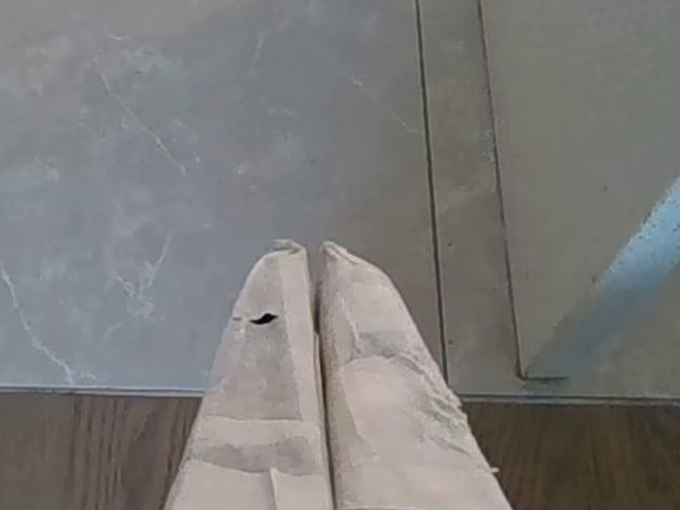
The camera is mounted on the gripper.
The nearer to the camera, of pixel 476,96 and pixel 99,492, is pixel 99,492.
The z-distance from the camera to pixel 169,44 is 34.9 in.
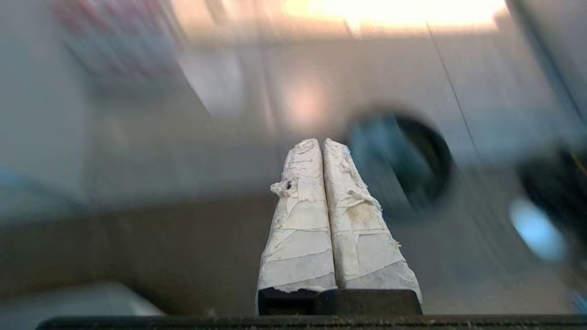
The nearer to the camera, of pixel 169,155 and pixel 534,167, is pixel 169,155.
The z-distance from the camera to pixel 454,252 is 32.6 in.
